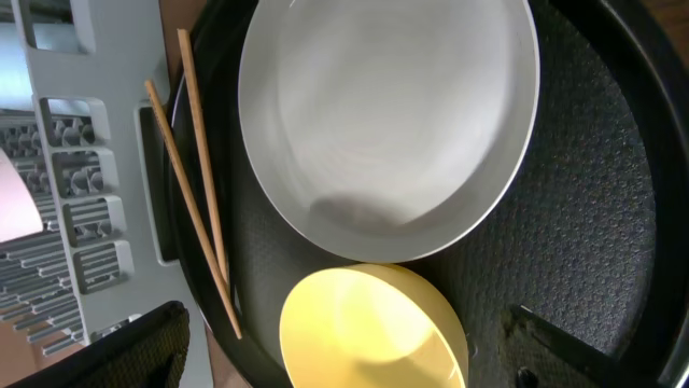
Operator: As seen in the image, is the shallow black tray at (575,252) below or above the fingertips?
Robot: above
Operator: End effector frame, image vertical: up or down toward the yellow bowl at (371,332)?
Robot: down
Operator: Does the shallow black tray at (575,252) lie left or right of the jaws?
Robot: right
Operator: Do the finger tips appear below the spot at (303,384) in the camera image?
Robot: no
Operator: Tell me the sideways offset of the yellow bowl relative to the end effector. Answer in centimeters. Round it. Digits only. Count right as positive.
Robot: +2
